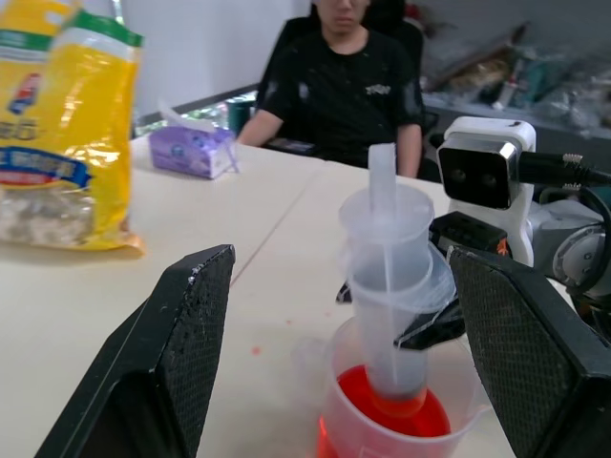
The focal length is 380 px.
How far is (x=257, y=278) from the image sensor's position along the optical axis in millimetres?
415

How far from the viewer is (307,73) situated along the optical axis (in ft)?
3.520

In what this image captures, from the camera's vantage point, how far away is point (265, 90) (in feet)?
3.763

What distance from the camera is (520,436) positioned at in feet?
0.227

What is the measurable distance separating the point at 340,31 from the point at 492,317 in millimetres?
1090

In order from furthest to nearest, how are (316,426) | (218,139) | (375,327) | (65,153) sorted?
1. (218,139)
2. (65,153)
3. (316,426)
4. (375,327)

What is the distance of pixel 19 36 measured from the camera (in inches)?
16.77

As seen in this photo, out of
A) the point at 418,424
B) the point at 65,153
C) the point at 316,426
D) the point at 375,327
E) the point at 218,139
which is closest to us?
the point at 375,327

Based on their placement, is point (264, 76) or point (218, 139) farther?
point (264, 76)

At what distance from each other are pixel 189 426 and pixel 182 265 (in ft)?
0.104

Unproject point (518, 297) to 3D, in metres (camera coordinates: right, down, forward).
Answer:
(0.041, 0.013, 0.072)

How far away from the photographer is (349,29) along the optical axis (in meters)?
1.011

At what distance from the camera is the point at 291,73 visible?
1.085m

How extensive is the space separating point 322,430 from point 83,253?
1.091 feet

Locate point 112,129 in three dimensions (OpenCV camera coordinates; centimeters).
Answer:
(-20.8, -11.0, 40.1)

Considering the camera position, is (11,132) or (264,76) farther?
(264,76)

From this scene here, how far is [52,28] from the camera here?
42.7 cm

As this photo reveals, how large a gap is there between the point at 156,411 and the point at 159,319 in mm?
15

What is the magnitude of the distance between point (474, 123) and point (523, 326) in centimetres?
17.1

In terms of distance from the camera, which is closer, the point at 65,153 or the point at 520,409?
the point at 520,409

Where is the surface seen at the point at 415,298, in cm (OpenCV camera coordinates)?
(4.8, 2.9, 16.3)

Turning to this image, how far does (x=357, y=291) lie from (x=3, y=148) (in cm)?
41.2

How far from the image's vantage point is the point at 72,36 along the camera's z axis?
15.24 inches
